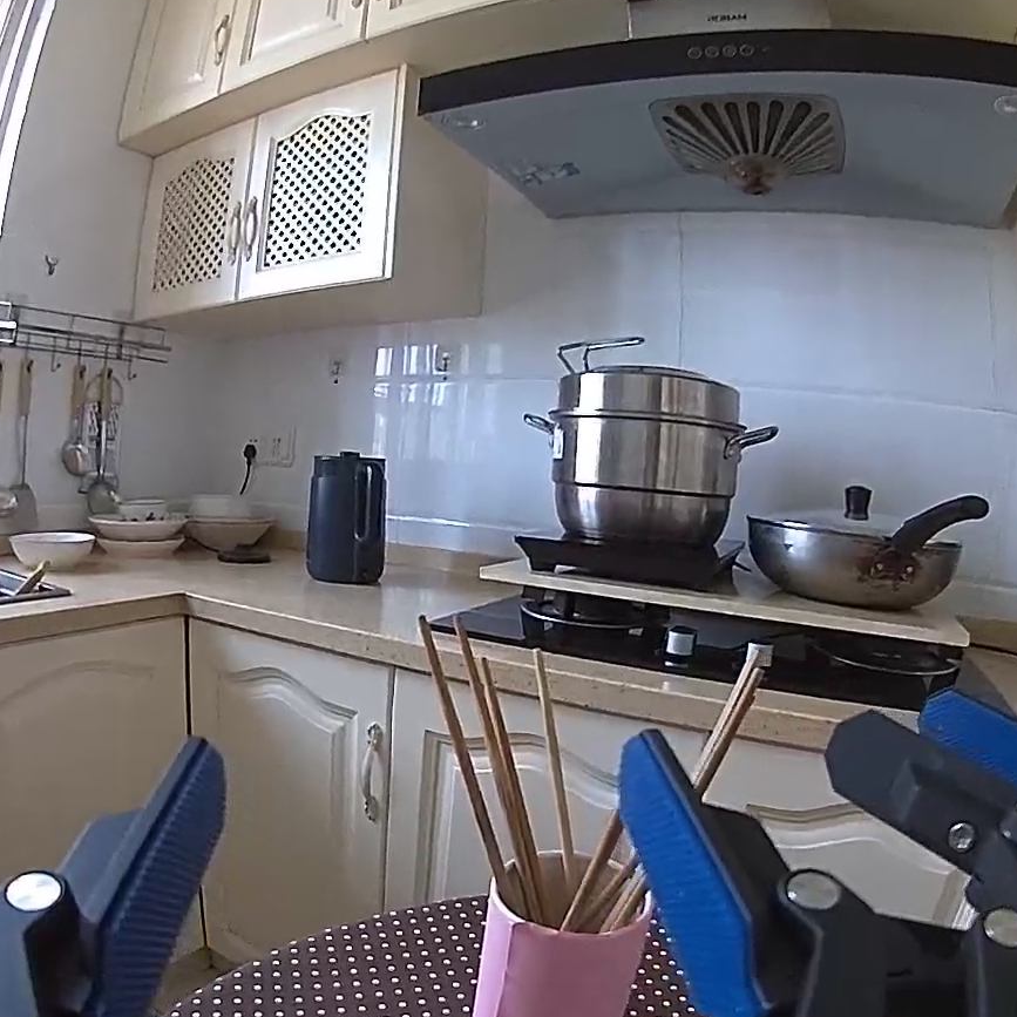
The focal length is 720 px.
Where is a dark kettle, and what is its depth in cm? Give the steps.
Position in the image: (346, 517)
Edges: (307, 516), (384, 519)
Span in the image = sqrt((384 - 307)^2 + (519 - 516)^2) = 77 px
Actual span ≈ 13.6 cm
Distance from the camera = focal length * actual span / span in the image = 720 * 13.6 / 77 = 127.2 cm
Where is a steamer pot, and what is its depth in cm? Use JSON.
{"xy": [649, 459], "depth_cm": 90.2}
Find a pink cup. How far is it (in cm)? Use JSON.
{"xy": [555, 987], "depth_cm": 28.2}
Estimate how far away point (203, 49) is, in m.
1.230
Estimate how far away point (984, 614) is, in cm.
94.3
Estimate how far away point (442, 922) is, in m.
0.446
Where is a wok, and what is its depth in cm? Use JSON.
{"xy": [848, 558], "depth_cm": 73.5}
